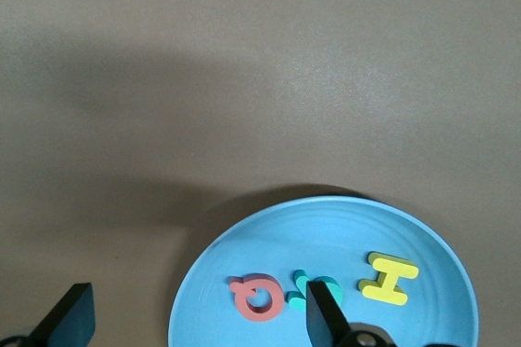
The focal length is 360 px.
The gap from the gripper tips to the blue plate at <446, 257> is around 0.16 metres.
